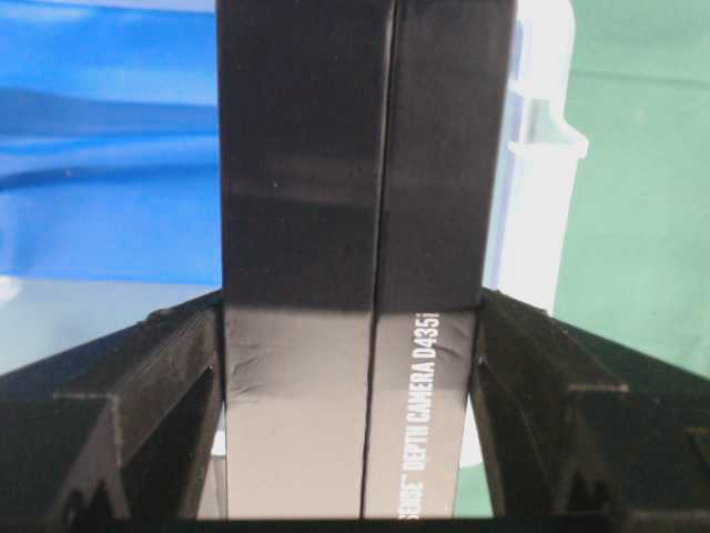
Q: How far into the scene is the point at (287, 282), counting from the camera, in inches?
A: 5.3in.
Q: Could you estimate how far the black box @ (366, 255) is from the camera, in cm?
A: 13.4cm.
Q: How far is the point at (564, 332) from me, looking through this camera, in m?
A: 0.114m.
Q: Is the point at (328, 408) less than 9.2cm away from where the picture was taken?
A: No.
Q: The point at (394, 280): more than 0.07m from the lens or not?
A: Yes.
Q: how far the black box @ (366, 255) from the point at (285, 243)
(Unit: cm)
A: 1.5cm.
